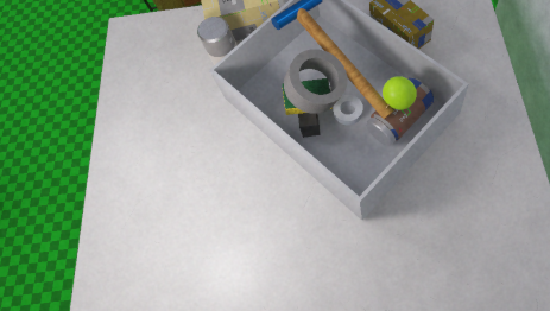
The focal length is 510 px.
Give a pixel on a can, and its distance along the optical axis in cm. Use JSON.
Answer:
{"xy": [216, 38], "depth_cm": 103.2}

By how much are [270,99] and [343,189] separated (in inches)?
12.32

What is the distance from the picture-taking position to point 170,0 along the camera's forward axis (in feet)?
6.722

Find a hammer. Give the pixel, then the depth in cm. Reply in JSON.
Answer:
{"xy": [329, 48], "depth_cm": 94.8}

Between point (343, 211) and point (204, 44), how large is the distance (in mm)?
444

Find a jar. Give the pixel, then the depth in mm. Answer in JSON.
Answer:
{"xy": [400, 116], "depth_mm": 946}

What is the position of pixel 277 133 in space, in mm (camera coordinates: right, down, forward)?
(6, -42, 954)

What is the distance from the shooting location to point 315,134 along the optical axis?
1.033 meters

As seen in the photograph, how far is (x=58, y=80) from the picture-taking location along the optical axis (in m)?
2.349

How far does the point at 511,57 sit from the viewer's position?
1.232 m

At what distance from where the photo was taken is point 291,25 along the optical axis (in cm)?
109.5

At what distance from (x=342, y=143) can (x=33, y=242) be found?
1516mm

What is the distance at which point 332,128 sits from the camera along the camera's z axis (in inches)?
40.86

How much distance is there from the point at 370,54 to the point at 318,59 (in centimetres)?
19.6

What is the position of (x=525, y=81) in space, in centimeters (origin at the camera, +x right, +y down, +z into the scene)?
(60.4, -17.7, 115.8)

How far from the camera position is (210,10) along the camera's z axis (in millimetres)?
1091

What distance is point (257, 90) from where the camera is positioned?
3.628ft
